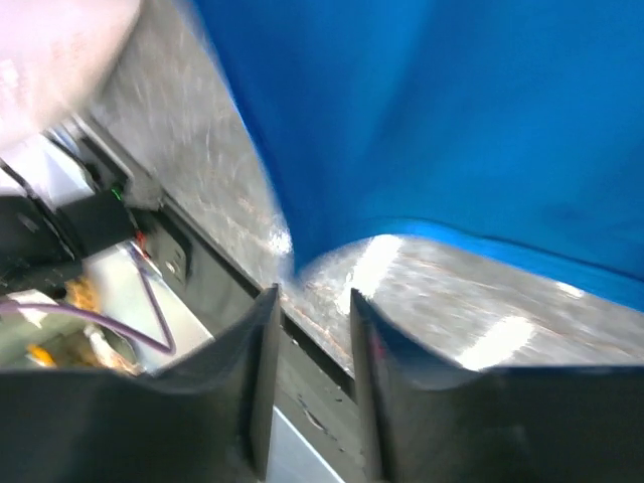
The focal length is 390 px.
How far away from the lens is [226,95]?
0.771ft

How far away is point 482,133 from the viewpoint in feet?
0.464

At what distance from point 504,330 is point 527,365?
1.9cm

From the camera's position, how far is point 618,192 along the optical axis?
0.124 meters

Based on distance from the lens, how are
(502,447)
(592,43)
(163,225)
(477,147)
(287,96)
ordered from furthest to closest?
(163,225) → (287,96) → (477,147) → (592,43) → (502,447)

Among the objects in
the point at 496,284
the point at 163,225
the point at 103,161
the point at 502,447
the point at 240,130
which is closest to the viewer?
the point at 502,447

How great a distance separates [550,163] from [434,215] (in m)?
0.051

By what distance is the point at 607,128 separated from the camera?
0.118m

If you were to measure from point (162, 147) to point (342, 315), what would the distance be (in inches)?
7.89

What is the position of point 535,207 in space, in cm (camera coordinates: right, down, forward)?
(7.9, -1.3, 14.3)

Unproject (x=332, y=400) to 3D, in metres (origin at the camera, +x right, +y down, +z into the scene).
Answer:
(0.010, 0.126, 0.312)

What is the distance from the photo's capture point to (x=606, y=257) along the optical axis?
135 mm

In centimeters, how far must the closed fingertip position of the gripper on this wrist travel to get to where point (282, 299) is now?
15.2

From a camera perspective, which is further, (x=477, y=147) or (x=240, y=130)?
(x=240, y=130)

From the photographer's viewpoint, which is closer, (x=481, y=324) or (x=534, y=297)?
(x=534, y=297)

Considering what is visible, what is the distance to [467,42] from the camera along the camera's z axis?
13.1cm

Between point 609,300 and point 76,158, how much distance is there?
0.494 m

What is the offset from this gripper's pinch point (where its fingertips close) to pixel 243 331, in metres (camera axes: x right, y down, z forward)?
(-0.018, 0.002, -0.047)

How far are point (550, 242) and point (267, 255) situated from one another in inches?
7.34

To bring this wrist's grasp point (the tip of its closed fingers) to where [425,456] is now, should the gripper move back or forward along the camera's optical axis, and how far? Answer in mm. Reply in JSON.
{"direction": "back", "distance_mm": 93}

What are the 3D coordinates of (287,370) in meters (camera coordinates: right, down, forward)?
(-0.029, 0.111, 0.341)

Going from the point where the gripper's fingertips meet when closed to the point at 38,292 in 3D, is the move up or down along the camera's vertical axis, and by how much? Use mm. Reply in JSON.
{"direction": "down", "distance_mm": 22}

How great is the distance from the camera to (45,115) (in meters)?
0.287

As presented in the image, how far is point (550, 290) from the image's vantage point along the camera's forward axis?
15.4cm

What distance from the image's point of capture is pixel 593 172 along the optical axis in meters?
0.126

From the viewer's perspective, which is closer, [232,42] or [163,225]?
[232,42]
